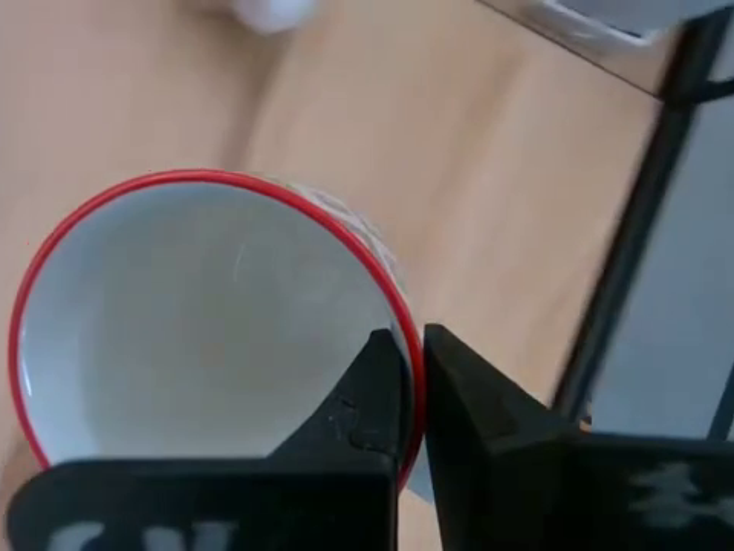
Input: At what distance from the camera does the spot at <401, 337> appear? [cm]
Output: roughly 9.5 centimetres
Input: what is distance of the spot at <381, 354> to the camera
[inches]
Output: roughly 3.6 inches
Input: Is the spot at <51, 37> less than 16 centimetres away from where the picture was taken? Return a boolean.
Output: false
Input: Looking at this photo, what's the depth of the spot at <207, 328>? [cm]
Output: roughly 12.1 centimetres
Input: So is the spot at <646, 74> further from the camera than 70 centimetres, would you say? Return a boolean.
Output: false
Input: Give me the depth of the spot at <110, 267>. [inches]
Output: roughly 4.2 inches
